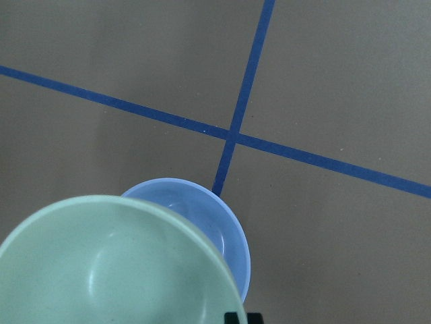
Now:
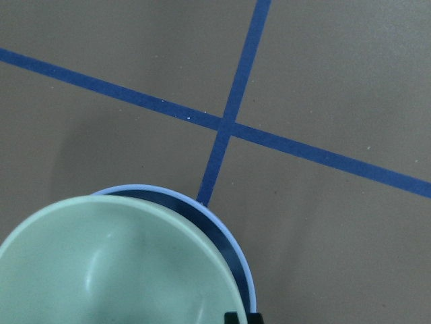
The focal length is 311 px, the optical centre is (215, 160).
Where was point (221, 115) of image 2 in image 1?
[228, 128]
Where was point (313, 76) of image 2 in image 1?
[297, 96]
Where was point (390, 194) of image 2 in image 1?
[360, 185]
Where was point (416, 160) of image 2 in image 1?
[380, 158]
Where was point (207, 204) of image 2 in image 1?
[219, 195]
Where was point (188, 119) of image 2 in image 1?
[204, 131]
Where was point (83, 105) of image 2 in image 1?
[126, 124]
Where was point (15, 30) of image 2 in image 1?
[77, 71]
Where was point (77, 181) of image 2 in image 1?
[122, 180]
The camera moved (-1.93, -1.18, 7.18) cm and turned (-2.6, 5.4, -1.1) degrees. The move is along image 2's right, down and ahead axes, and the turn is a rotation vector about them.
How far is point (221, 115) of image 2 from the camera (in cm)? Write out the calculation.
Same point in image 1: (228, 128)
Lens distortion: small
Corrected for the turn = (228, 128) rotated by (2.6, -5.4, 1.1) degrees = (199, 114)
Disparity in x = 199 − 221 = -22 px
Pixels from centre = 199 − 215 = -16 px
Depth = (focal length × move right − pixels from centre × move ahead) / disparity = (311 × (-1.93) − (-16) × 7.18) / (-22) = (-600.23 − (-114.88)) / (-22) = -485.35 / (-22) = 22.1 cm
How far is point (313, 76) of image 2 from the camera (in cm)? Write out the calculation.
Same point in image 1: (297, 96)
Lens distortion: small
Corrected for the turn = (297, 96) rotated by (2.6, -5.4, 1.1) degrees = (268, 84)
Disparity in x = 268 − 313 = -45 px
Pixels from centre = 268 − 215 = 53 px
Depth = (focal length × move right − pixels from centre × move ahead) / disparity = (311 × (-1.93) − 53 × 7.18) / (-45) = (-600.23 − 380.54) / (-45) = -980.77 / (-45) = 21.8 cm
